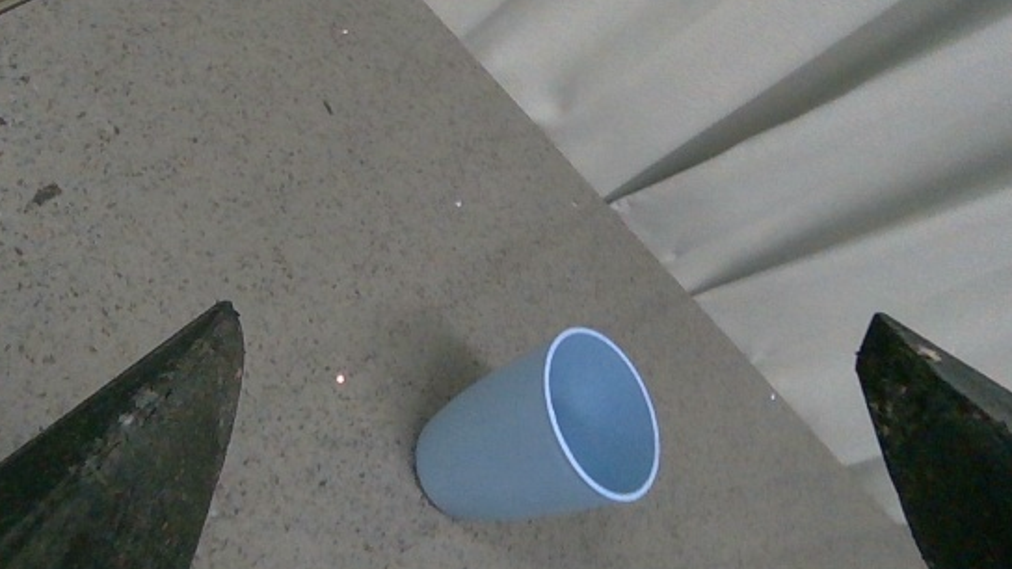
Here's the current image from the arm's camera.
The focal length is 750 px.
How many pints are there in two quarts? Four pints
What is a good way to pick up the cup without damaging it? Close on its sides gently and evenly, using just enough force to lift it without squashing it.
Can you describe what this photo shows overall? A light blue cup with a paler rim sits on a speckled grey-brown surface. Behind it hangs a pale, folded curtain or cloth, and dark, worn gripper fingers show at the left and right edges.
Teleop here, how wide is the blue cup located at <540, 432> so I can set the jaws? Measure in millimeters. 68 mm.
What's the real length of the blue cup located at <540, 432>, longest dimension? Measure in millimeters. 119 mm.
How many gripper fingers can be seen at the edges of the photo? Two gripper fingers can be seen.
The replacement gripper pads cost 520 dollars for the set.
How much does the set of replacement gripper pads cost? The set costs 520 dollars.
